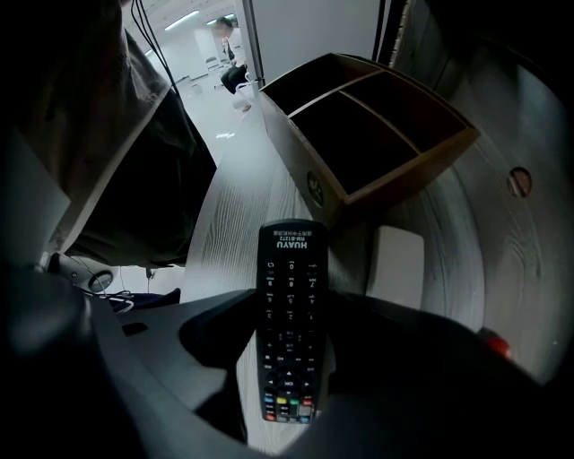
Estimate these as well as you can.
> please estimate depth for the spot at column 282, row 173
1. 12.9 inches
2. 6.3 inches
2
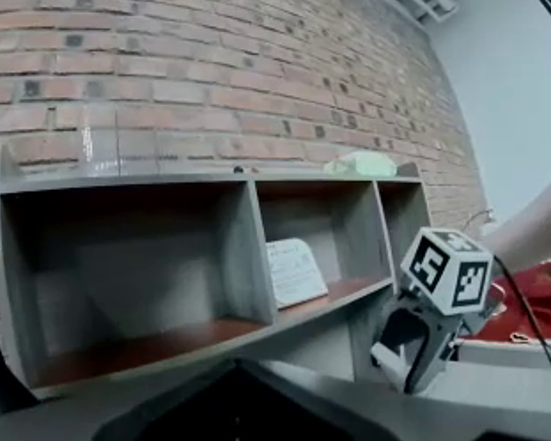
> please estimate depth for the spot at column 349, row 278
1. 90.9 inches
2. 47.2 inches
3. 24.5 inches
3
